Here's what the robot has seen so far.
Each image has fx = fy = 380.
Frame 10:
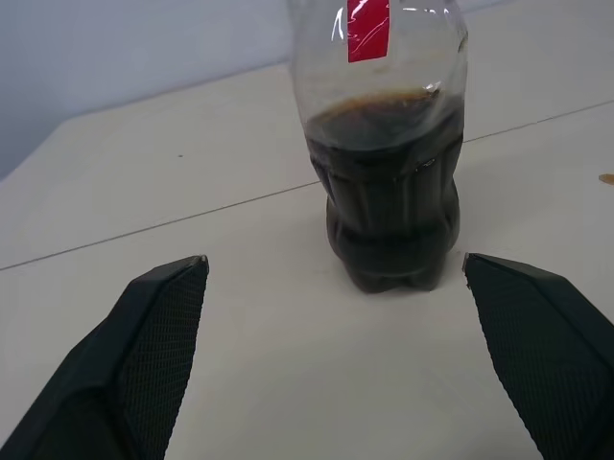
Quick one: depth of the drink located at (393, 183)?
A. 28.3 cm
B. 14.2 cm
B. 14.2 cm
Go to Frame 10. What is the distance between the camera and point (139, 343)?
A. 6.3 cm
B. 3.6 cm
A. 6.3 cm
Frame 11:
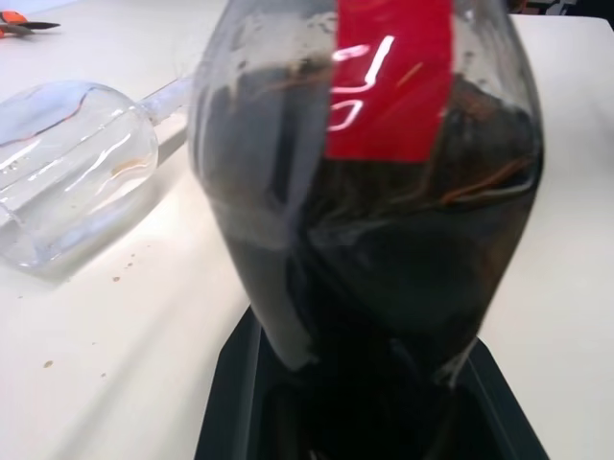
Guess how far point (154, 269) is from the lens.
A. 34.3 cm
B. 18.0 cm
B. 18.0 cm
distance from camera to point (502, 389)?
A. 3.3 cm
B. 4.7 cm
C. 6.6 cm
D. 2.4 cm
C. 6.6 cm
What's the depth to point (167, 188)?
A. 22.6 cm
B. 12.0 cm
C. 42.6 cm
A. 22.6 cm
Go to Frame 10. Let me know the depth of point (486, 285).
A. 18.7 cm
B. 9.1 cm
B. 9.1 cm
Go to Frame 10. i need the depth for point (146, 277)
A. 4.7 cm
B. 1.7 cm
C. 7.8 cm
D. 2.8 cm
C. 7.8 cm
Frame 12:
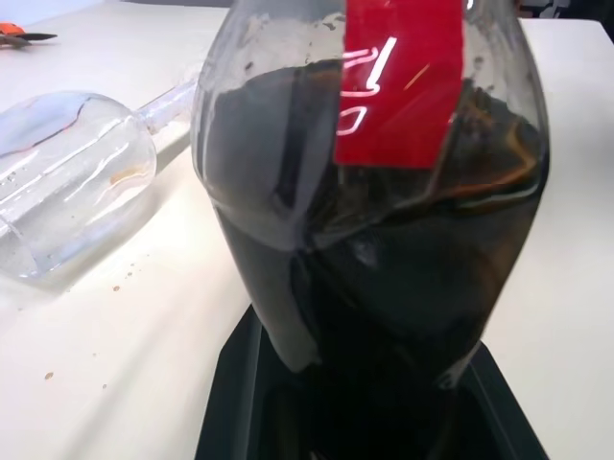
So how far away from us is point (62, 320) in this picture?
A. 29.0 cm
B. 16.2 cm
B. 16.2 cm
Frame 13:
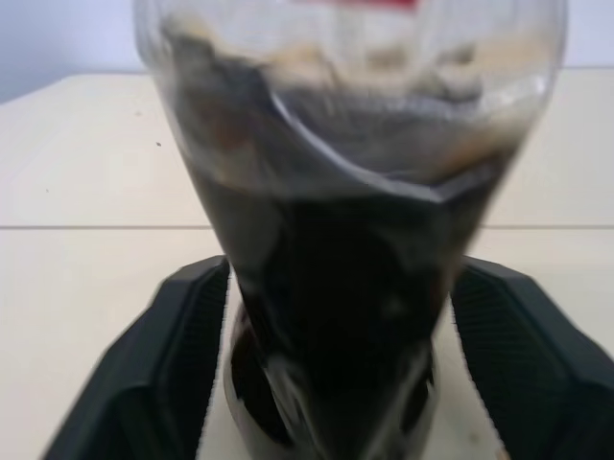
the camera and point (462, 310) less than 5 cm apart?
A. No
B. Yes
A. No
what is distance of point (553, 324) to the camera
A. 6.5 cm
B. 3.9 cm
A. 6.5 cm
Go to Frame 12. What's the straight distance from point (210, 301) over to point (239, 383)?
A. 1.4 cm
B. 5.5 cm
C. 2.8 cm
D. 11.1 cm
D. 11.1 cm
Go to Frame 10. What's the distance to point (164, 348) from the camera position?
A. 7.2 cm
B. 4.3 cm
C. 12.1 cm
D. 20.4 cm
A. 7.2 cm
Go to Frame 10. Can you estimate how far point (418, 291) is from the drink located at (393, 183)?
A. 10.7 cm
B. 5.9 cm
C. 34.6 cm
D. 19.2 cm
B. 5.9 cm
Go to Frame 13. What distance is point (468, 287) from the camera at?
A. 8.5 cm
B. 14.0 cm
A. 8.5 cm
